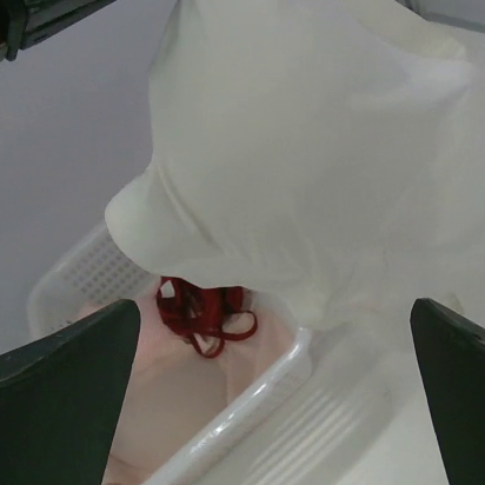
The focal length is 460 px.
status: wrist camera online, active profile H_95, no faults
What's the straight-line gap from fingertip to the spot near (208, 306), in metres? 0.369
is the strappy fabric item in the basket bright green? no, the strappy fabric item is dark red.
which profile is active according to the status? profile H_95
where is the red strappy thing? it's inside the white plastic basket, on top of some pale pink material.
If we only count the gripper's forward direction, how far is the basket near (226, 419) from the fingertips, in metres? 0.046
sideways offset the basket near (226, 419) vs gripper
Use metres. 0.042 left
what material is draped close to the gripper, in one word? fabric
